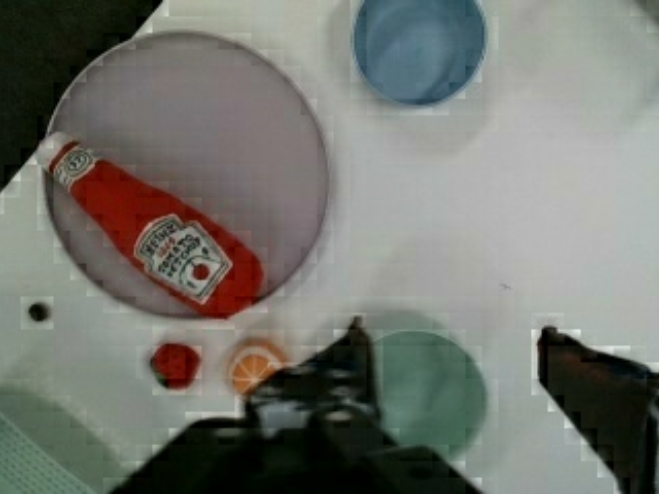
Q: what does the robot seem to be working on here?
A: It seems to be picking up or placing toy food and dishes on a white table.
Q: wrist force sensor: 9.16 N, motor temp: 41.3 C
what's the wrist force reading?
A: 9.16 N
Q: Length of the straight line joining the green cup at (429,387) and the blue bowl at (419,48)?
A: 0.281 m
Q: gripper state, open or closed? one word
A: Open
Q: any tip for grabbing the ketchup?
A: Grip across its narrow width, gently.
